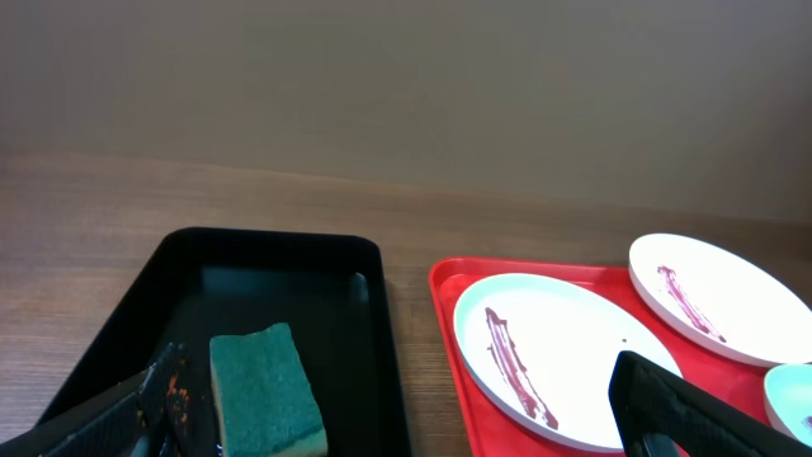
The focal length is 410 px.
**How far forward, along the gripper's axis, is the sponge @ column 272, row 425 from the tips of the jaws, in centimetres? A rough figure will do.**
8 centimetres or so.

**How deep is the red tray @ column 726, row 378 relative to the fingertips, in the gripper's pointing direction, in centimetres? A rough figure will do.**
The red tray @ column 726, row 378: 19 centimetres.

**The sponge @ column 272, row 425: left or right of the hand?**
Left.

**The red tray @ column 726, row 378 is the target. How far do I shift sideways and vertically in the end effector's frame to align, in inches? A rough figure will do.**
It's 11 inches right and 8 inches down.

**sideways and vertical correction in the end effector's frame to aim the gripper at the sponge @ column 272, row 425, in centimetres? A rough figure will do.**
The gripper should go 7 centimetres left and 12 centimetres down.

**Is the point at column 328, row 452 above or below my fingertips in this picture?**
The point at column 328, row 452 appears below the fingertips in the picture.

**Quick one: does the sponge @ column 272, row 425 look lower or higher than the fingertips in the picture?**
The sponge @ column 272, row 425 is lower in the picture.

